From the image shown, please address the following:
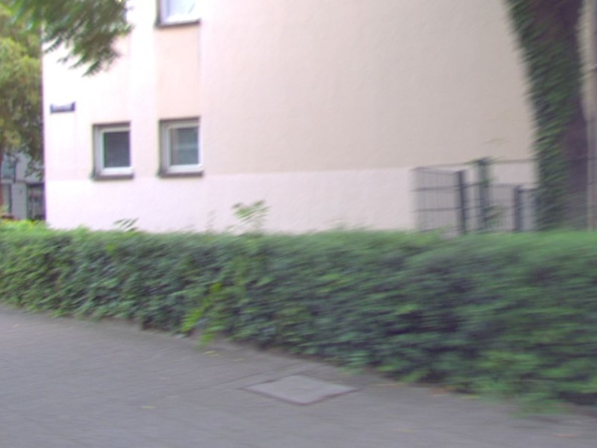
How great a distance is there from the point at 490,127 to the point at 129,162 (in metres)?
7.24

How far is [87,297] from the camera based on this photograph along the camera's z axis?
34.2 feet

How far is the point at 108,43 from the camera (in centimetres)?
954

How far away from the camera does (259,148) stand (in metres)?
14.1

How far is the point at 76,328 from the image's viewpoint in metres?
10.2

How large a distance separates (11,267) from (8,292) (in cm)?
58

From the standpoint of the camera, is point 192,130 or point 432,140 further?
point 192,130

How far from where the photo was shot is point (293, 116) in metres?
13.7

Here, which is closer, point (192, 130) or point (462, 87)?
point (462, 87)

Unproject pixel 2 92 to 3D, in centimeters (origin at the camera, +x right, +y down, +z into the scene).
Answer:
(-997, -445, 2851)

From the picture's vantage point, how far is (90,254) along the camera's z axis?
33.1ft

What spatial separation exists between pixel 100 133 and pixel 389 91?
6298mm

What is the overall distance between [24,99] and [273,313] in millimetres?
23332

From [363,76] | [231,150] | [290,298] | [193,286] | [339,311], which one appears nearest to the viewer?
[339,311]

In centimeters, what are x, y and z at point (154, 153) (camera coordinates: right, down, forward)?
(-268, -132, 1524)

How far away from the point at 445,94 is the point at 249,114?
12.3ft

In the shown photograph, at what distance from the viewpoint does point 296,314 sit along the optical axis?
6729mm

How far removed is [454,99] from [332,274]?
21.9ft

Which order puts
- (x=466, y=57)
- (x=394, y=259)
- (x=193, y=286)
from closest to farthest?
(x=394, y=259) < (x=193, y=286) < (x=466, y=57)

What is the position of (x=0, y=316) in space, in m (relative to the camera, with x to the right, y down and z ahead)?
(-4.16, 1.28, 11.90)

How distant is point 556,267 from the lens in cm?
473

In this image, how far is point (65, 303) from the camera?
11.0 meters

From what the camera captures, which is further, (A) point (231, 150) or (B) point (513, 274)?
(A) point (231, 150)
